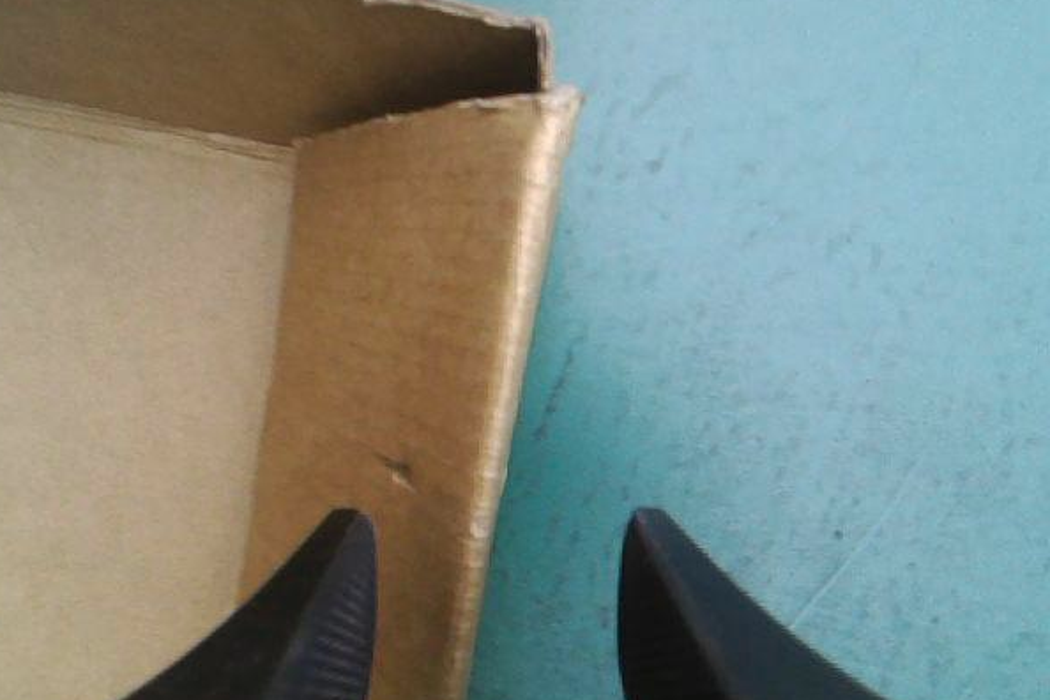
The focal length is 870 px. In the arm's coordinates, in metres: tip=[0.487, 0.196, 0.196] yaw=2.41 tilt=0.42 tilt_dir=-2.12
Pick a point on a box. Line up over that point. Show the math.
Box: at (239, 198)
Spot straight below the gripper: (496, 559)
Offset right in the picture ≈ -0.074 m
Offset up in the picture ≈ 0.075 m
Picture right, in the arm's axes = (cos(yaw), sin(yaw)) = (cos(2.41), sin(2.41)) = (-0.744, 0.668)
Picture up, in the arm's axes = (-sin(yaw), cos(yaw)) = (-0.668, -0.744)
Move = offset right × picture right + offset up × picture up = -0.074 × (-0.744, 0.668) + 0.075 × (-0.668, -0.744) = (0.005, -0.105) m
Target = tip + move = (0.487, 0.196) + (0.005, -0.105) = (0.492, 0.091) m
Length of the move = √(0.005² + (-0.105)²) = 0.105 m
Already lined up (within 0.02 m)? 0.105 ≥ 0.02, so no
